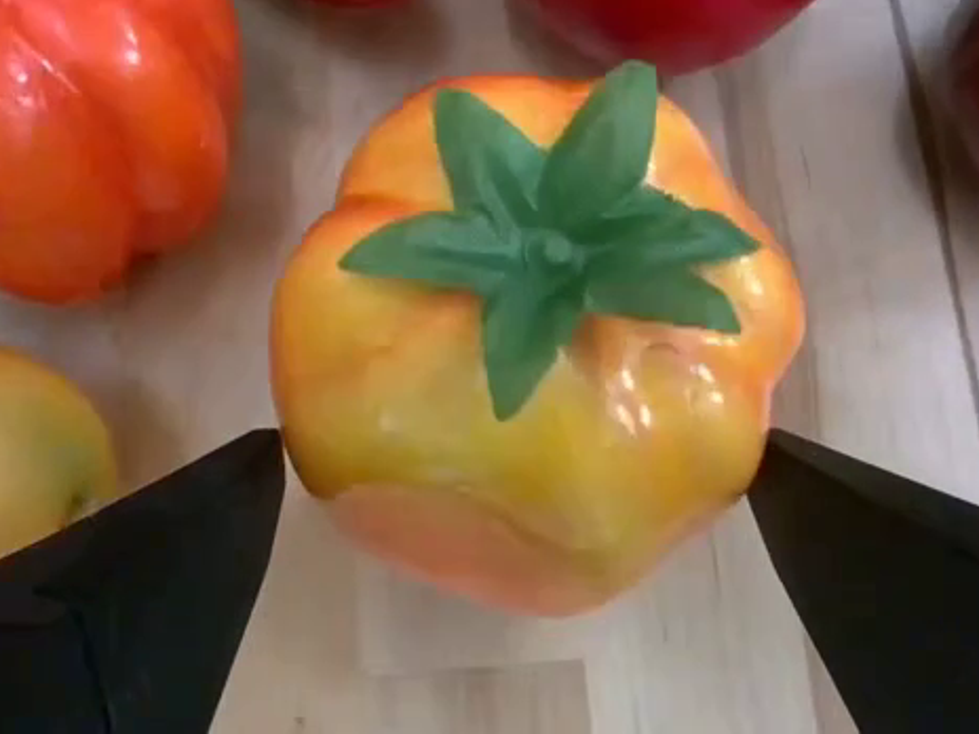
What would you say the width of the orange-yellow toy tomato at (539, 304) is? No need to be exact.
I'd say 7 centimetres.
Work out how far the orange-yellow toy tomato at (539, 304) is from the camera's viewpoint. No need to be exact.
I'd estimate 8 centimetres.
